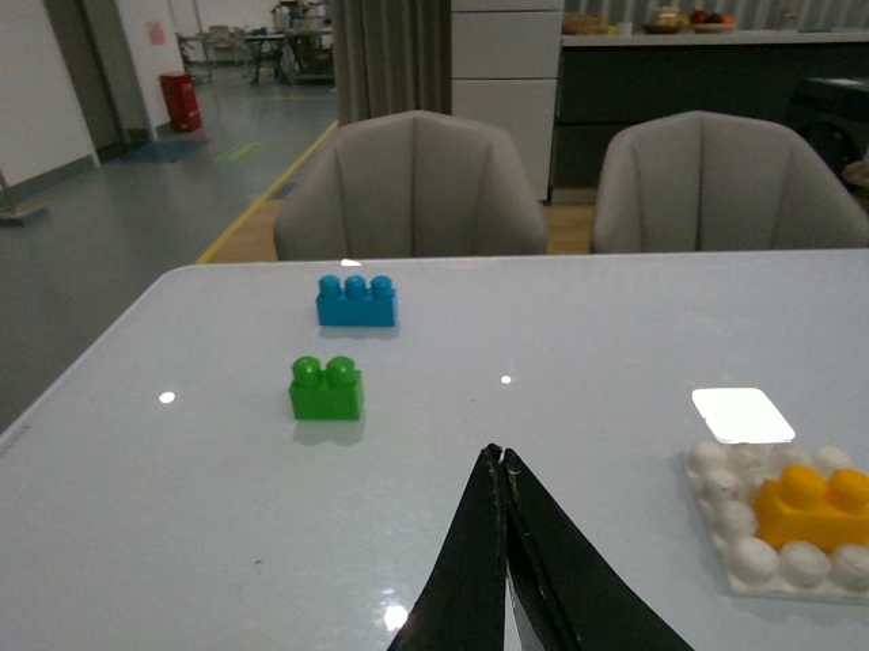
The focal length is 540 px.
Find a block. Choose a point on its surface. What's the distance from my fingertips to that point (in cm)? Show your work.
Where the fingertips would meet: pixel (481, 447), depth ≈ 10.2 cm
Block: pixel (355, 304), depth ≈ 65.5 cm
Ahead = object depth − fingertip depth = 65.5 − 10.2 = 55.3 cm
Right of the fingertips ≈ -10.4 cm
Down from the fingertips ≈ -5.6 cm
Distance = √(ahead² + right² + down²) = √(55.3² + (-10.4)² + (-5.6)²) = 56.5 cm
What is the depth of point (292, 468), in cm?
47.1
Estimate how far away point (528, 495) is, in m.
0.084
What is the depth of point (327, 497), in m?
0.442
